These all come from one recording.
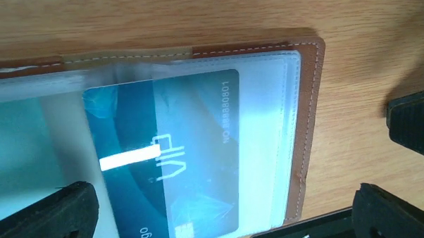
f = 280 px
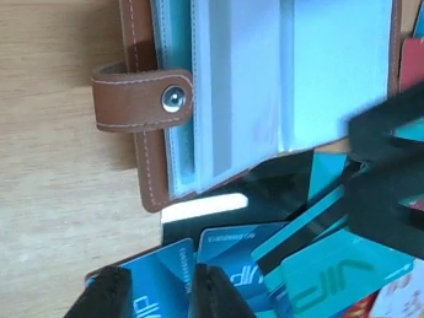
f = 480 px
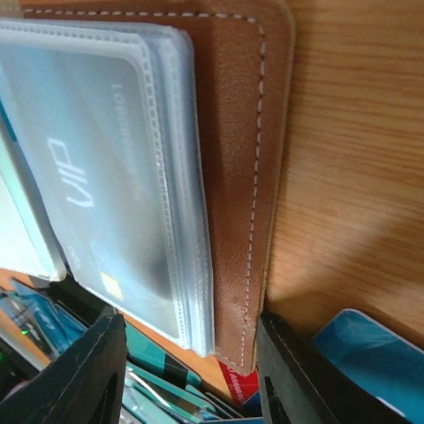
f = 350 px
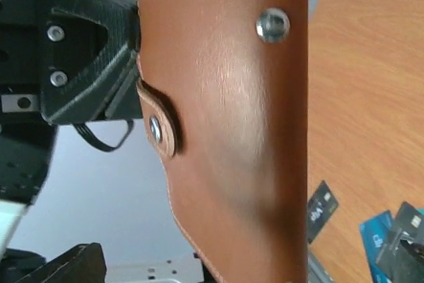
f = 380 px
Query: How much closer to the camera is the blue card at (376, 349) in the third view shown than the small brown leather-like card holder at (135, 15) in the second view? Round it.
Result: 0.09m
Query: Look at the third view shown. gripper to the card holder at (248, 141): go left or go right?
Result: Right
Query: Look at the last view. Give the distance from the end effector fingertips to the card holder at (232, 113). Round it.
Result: 0.04m
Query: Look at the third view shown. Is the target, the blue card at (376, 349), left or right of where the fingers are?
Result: Right
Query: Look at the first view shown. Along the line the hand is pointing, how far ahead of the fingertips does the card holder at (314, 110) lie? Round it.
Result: 0.05m
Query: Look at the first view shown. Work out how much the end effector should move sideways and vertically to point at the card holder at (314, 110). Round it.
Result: Right by 0.04m / up by 0.01m
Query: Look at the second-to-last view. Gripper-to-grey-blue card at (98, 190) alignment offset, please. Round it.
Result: Left by 0.02m / up by 0.04m
